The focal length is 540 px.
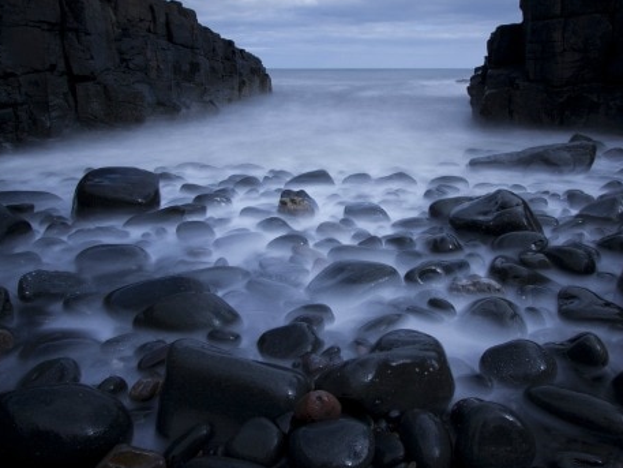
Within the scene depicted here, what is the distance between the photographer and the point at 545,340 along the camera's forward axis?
2120 mm

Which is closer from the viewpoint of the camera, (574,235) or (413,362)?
(413,362)

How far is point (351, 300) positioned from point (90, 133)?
649cm

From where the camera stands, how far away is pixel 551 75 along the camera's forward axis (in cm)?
810

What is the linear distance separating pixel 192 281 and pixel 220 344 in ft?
1.62

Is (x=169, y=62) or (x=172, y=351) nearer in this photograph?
(x=172, y=351)

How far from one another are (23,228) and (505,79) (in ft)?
25.7

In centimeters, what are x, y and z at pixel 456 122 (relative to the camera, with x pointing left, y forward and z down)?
(-279, 1017, -215)

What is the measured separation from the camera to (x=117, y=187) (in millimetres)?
4045

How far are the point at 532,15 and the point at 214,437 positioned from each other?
27.4 ft

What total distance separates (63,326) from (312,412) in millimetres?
1352

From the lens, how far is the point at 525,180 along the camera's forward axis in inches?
195

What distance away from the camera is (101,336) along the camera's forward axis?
233 cm

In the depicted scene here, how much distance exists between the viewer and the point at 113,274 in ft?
9.67

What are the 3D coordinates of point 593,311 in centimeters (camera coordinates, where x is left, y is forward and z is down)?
(-120, 220, 33)

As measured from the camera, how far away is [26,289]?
2.66 meters

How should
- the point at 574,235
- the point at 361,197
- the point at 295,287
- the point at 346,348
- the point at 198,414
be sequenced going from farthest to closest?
1. the point at 361,197
2. the point at 574,235
3. the point at 295,287
4. the point at 346,348
5. the point at 198,414

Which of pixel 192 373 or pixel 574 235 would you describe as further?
pixel 574 235

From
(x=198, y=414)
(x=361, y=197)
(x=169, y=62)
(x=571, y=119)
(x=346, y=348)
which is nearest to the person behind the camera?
(x=198, y=414)

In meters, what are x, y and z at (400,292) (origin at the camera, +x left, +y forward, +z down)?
(-0.44, 2.60, 0.29)

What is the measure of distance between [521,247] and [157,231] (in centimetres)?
232

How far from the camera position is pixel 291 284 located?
2777 millimetres

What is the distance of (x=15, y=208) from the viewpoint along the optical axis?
414 cm
